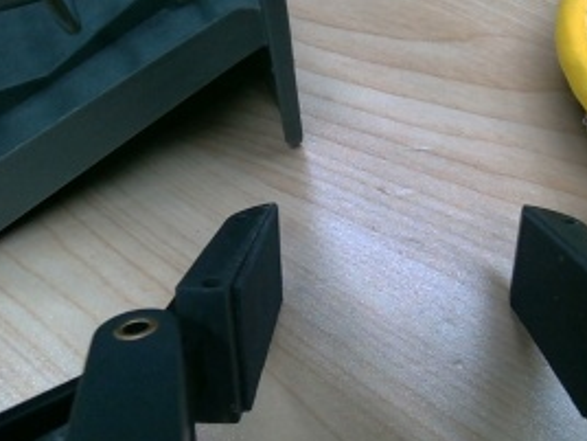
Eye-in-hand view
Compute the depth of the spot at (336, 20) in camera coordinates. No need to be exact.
Looks like 15 centimetres.
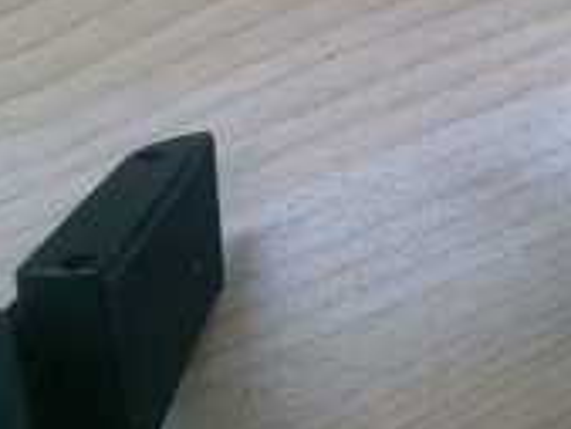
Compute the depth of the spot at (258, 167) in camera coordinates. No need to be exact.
Looks like 12 centimetres.
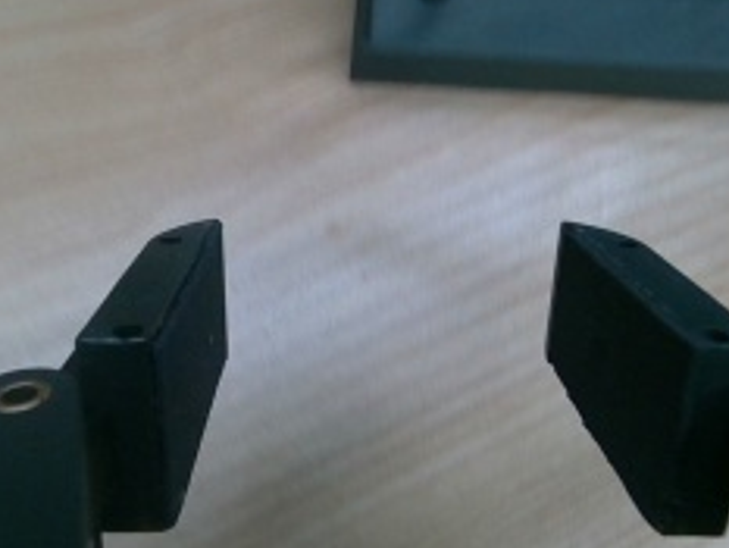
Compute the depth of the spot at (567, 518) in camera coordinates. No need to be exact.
Looks like 14 centimetres.
